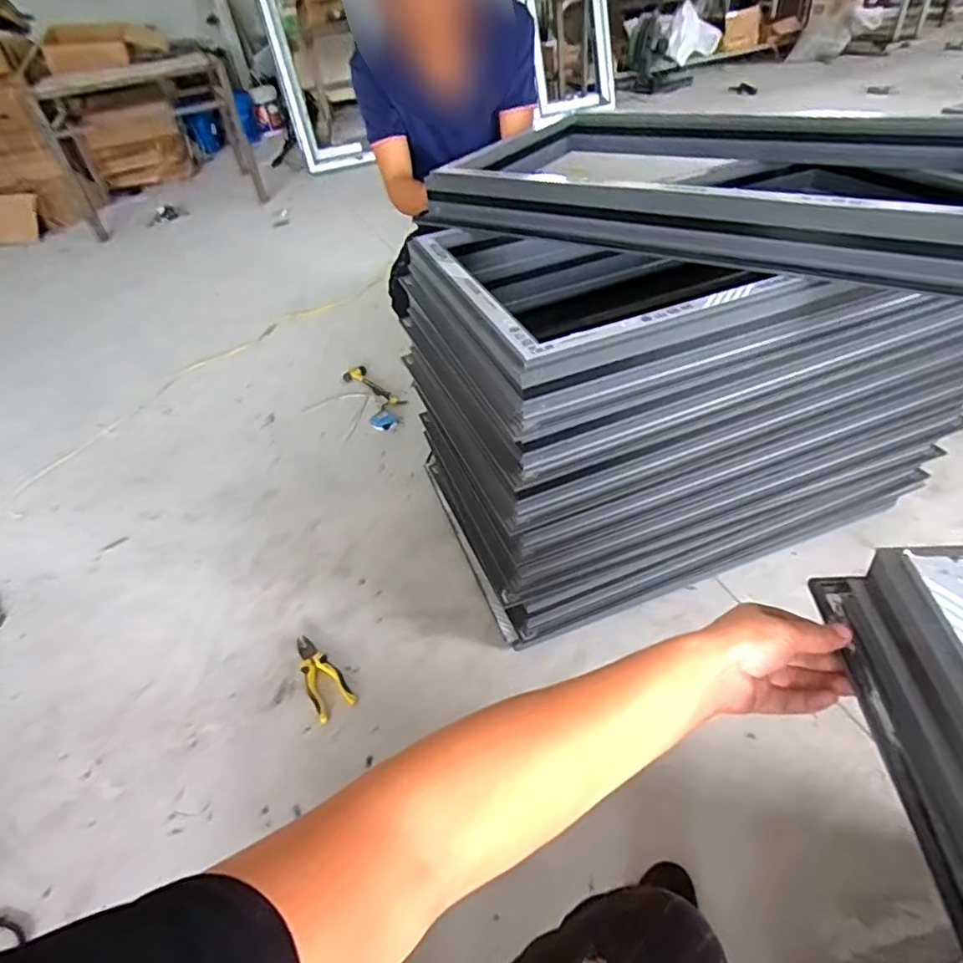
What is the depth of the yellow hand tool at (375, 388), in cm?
189.3
